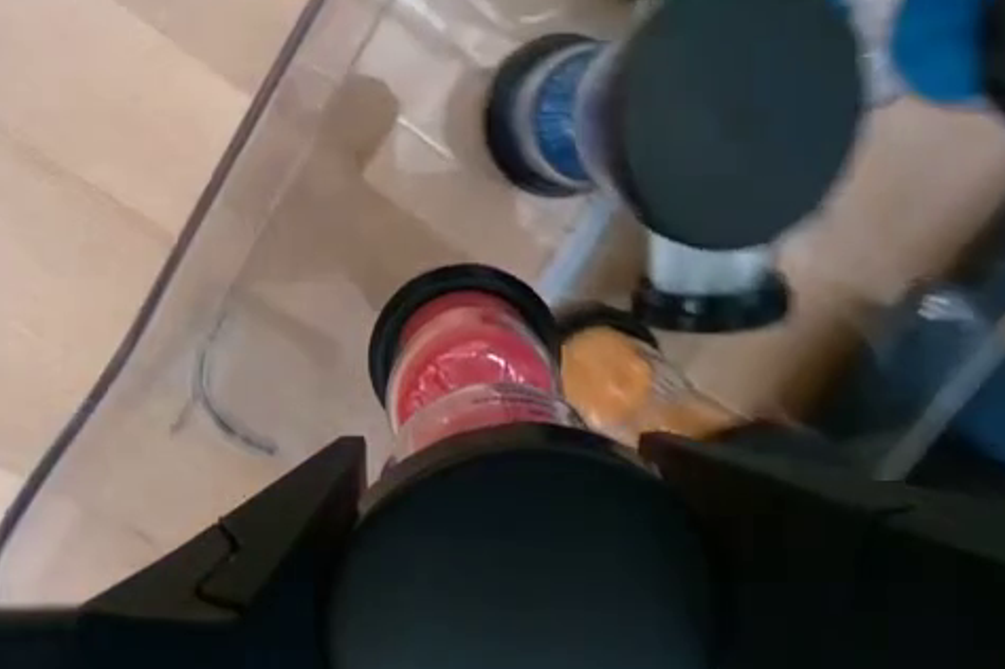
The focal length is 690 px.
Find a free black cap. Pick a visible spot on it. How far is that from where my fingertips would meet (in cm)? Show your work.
Where the fingertips would meet: at (512, 466), depth ≈ 10.9 cm
Free black cap: at (521, 610), depth ≈ 7.5 cm
Ahead = object depth - fingertip depth = 7.5 - 10.9 = -3.4 cm
Right of the fingertips ≈ -0.2 cm
Down from the fingertips ≈ 1.0 cm
Straight-line distance = sqrt(ahead^2 + right^2 + down^2) = sqrt((-3.4)^2 + (-0.2)^2 + 1.0^2) = 3.5 cm
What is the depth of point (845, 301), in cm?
24.6
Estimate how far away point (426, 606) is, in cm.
7.4
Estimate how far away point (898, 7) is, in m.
0.142
